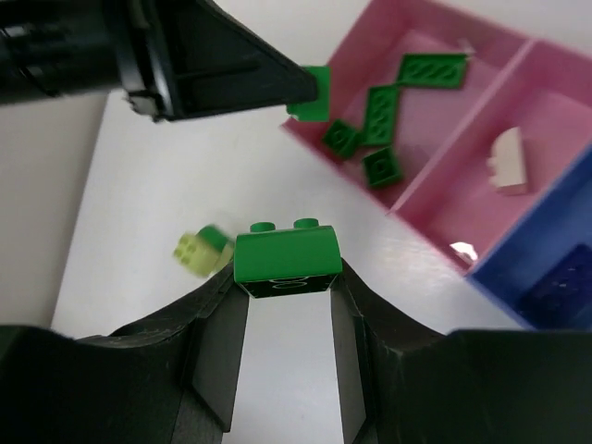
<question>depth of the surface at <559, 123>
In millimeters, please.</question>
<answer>300 mm</answer>
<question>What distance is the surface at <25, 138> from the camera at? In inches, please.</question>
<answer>24.5 in</answer>
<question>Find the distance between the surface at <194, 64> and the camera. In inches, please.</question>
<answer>7.5 in</answer>
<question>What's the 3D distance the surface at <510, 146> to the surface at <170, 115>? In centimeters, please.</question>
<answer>25.4 cm</answer>
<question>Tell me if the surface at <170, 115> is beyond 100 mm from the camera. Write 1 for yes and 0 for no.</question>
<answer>1</answer>
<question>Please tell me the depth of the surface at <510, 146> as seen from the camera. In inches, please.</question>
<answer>11.3 in</answer>
